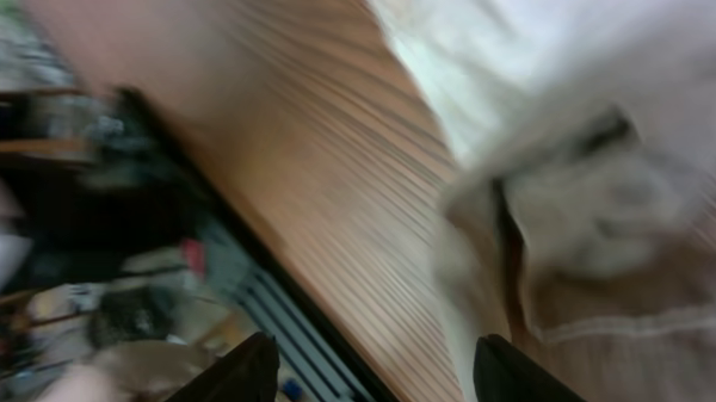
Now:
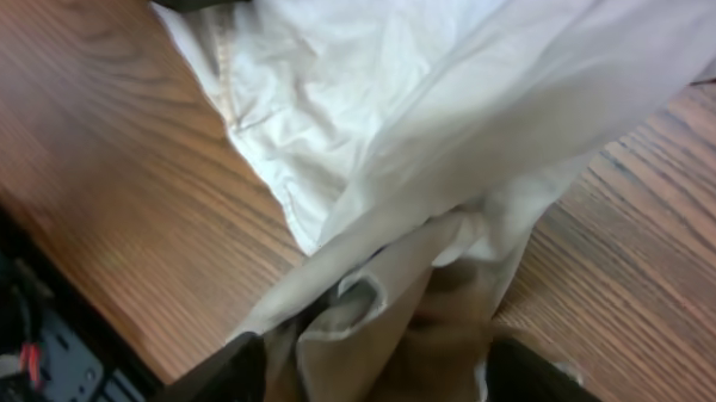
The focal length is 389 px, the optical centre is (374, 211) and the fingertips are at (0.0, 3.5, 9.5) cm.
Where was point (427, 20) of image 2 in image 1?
out of view
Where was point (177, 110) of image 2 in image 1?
[334, 22]
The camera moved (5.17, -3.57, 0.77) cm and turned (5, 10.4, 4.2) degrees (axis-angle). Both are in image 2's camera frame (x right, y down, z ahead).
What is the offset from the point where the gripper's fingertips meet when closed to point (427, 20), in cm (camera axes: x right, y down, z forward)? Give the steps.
In image 1: out of view, so can't triangulate
Estimated depth ≈ 19.9 cm
Right of the camera = (x - centre x) * depth / focal length = (427 - 374) * 19.9 / 389 = 2.7 cm
Down from the camera = (y - centre y) * depth / focal length = (20 - 211) * 19.9 / 389 = -9.8 cm
From the fingertips = (right, down, depth) - fingertips = (2.7, -9.8, 19.9) - (0.0, 3.5, 9.5) = (2.7, -13.3, 10.4) cm
Would closing now pinch that exact spot? no
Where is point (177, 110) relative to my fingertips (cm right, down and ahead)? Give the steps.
In image 1: (334, 22)
Lens distortion: small
Without the rotation = (334, 22) rotated by (-5, -10.4, -4.2) degrees = (251, 62)
Shift in x = 251 - 177 = 74 px
Pixels from centre = 251 - 374 = -123 px
Depth = (focal length * move right - pixels from centre * move ahead) / shift = (389 * 5.17 - (-123) * 0.77) / 74 = (2011.13 - (-94.71)) / 74 = 2105.84 / 74 = 28.5 cm
Right of the camera ≈ -14.7 cm
Down from the camera ≈ -7.5 cm
From the fingertips = (right, down, depth) - fingertips = (-14.7, -7.5, 28.5) - (0.0, 3.5, 9.5) = (-14.7, -11.0, 19.0) cm
Would closing now pinch that exact spot? no
